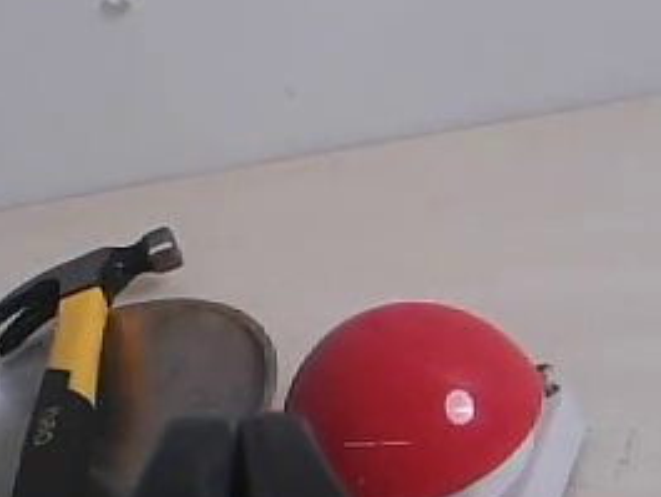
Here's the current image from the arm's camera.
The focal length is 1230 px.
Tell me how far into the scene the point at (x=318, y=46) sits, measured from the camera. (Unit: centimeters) approximately 72.6 centimeters
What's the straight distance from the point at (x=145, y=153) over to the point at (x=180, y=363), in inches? approximately 10.3 inches
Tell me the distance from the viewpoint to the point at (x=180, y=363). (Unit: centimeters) approximately 58.6 centimeters
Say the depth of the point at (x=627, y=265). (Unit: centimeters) approximately 55.1 centimeters
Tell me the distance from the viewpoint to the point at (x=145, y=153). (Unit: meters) approximately 0.813 meters
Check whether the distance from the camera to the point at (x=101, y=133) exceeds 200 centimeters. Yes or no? no
